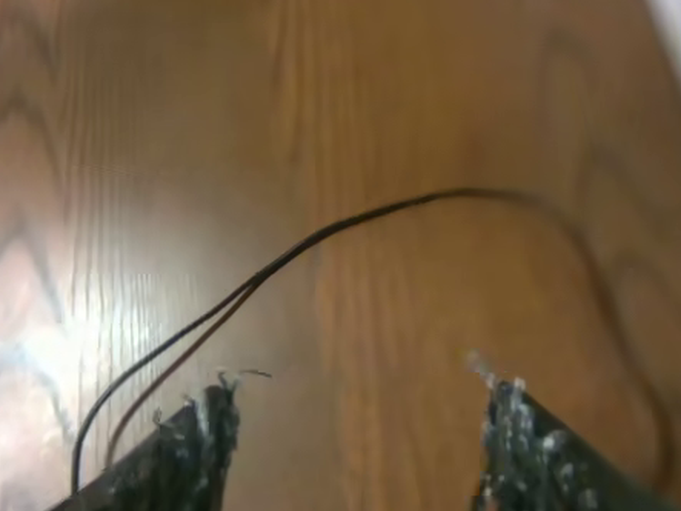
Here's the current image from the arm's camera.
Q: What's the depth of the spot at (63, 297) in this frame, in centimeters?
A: 38.0
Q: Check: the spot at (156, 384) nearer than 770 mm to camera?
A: yes
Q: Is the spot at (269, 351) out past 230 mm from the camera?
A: yes
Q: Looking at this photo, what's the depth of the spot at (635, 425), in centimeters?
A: 35.6
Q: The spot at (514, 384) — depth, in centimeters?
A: 36.2
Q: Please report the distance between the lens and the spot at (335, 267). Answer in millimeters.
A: 384
